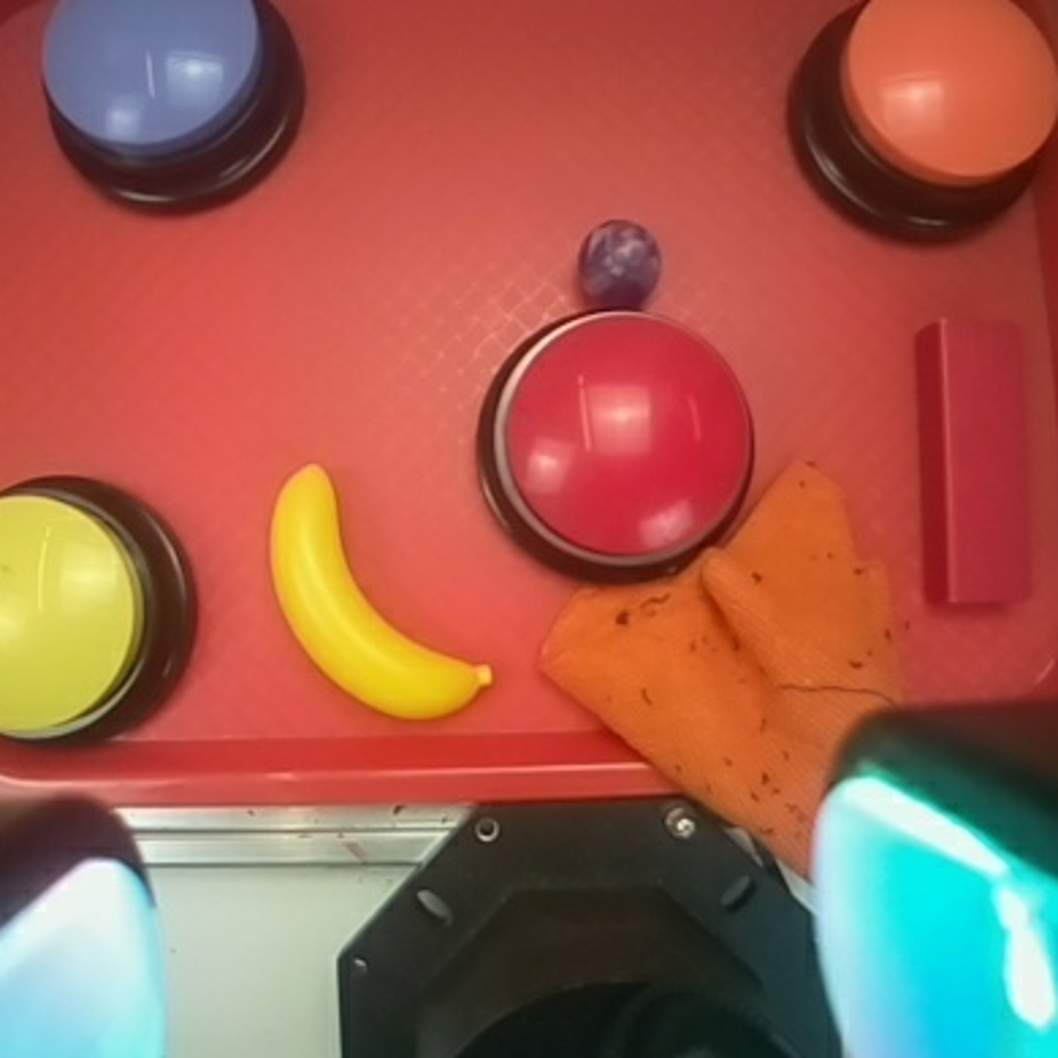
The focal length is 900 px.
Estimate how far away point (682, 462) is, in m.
0.265
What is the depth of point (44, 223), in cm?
29.6
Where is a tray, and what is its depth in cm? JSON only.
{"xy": [438, 196], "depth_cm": 29.8}
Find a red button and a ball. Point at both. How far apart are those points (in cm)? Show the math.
Red button: pixel (625, 440), depth: about 26.3 cm
Ball: pixel (614, 261), depth: about 27.1 cm
Gap across the image: about 5.5 cm
Depth gap = 27.1 - 26.3 = 0.8 cm
Straight-line distance = sqrt(gap across the image^2 + depth gap^2) = sqrt(5.5^2 + 0.8^2) = 5.6 cm
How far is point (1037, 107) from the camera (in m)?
0.271
